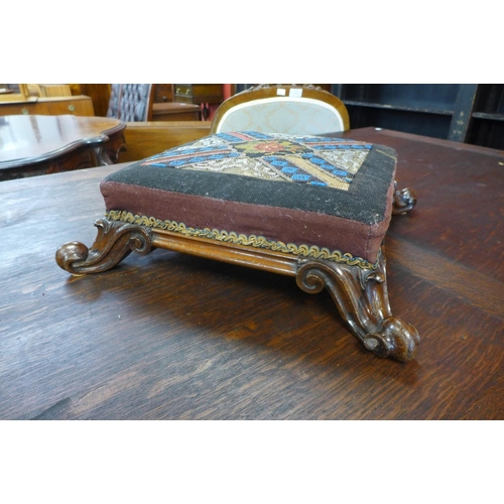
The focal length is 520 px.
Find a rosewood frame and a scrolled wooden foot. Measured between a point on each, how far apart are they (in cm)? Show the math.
Rosewood frame: at (306, 274), depth ≈ 51.8 cm
Scrolled wooden foot: at (362, 304), depth ≈ 50.3 cm
Gap across the image ≈ 5.9 cm
Depth gap = 51.8 - 50.3 = 1.5 cm
Total distance = √(gap across the image² + depth gap²) = √(5.9² + 1.5²) = 6.1 cm
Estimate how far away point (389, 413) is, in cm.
43.4
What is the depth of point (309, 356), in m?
0.49
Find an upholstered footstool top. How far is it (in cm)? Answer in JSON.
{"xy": [265, 219], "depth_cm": 52.2}
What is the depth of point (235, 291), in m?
0.58
